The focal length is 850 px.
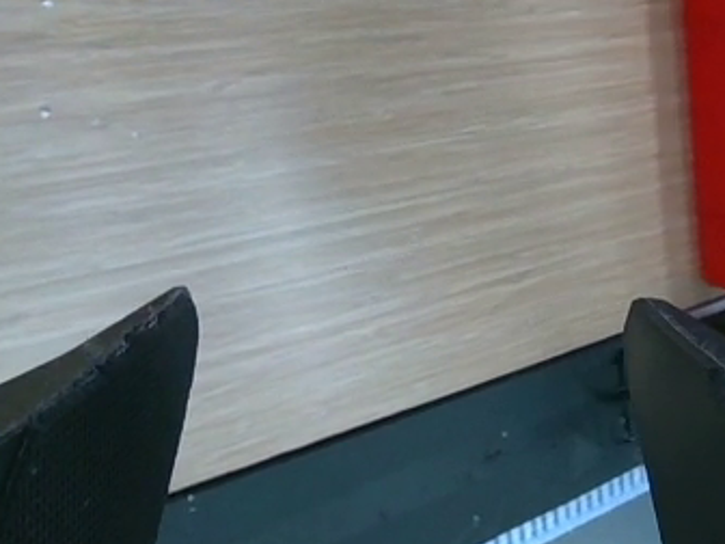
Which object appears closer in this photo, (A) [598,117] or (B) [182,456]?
(B) [182,456]

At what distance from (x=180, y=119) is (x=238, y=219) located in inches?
2.52

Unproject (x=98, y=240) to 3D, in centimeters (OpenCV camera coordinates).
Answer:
(-13.6, -1.7, 45.3)

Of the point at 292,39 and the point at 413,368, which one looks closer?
the point at 292,39

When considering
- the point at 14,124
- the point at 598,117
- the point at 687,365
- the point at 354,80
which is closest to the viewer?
the point at 687,365

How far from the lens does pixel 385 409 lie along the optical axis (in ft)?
1.789

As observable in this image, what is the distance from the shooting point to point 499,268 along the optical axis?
22.71 inches

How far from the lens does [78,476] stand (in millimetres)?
102

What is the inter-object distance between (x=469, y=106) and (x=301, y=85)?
120mm

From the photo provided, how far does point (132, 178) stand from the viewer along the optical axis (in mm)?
457

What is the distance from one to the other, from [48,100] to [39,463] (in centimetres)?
37.9

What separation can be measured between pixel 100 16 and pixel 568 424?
41.4 centimetres

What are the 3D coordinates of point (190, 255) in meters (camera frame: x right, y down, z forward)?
(-0.094, -0.010, 0.477)

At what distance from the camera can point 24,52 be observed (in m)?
0.426

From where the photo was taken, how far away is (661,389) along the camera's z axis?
0.126m

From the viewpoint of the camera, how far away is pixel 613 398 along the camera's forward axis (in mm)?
635

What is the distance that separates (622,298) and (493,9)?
9.44 inches

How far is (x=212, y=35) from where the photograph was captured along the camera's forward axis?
46.8 centimetres

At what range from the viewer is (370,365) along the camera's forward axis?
21.13 inches

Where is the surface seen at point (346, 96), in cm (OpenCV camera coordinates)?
(-0.9, -10.7, 51.0)

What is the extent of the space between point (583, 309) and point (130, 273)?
32.6 centimetres

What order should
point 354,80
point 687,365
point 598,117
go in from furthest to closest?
point 598,117
point 354,80
point 687,365

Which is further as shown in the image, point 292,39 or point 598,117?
point 598,117
